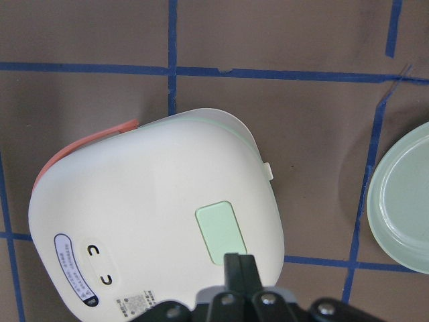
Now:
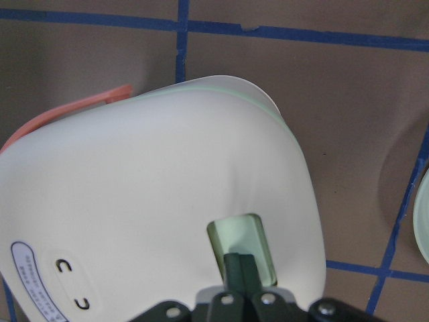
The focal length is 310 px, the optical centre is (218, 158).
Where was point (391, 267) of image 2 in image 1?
[357, 260]
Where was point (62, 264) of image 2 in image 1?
[92, 249]
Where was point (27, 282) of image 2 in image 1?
[65, 266]
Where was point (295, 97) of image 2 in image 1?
[265, 122]
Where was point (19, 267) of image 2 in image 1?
[59, 254]
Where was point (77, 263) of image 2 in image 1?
[104, 248]
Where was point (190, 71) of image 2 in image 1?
[180, 106]
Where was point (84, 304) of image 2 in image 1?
[107, 280]
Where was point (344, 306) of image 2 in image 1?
on the gripper
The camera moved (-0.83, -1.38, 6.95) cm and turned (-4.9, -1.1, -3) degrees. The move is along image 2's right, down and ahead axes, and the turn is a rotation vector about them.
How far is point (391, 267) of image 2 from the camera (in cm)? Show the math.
Same point in image 1: (357, 260)
Lens distortion: small
With the camera's turn undone = (357, 260) rotated by (4.9, 1.1, 3) degrees = (356, 239)
Shift in x = 356 − 391 = -35 px
Pixels from centre = 356 − 218 = 138 px
Depth = (focal length × move right − pixels from centre × move ahead) ÷ shift = (310 × (-0.83) − 138 × 6.95) ÷ (-35) = (-257.3 − 959.1) ÷ (-35) = -1216.4 ÷ (-35) = 34.8 cm
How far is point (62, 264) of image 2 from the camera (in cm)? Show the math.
Same point in image 1: (92, 249)
Lens distortion: small
With the camera's turn undone = (92, 249) rotated by (4.9, 1.1, 3) degrees = (98, 214)
Shift in y = 214 − 264 = -50 px
Pixels from centre = 214 − 158 = 56 px
Depth = (focal length × move down − pixels from centre × move ahead) ÷ shift = (310 × (-1.38) − 56 × 6.95) ÷ (-50) = (-427.8 − 389.2) ÷ (-50) = -817 ÷ (-50) = 16.3 cm
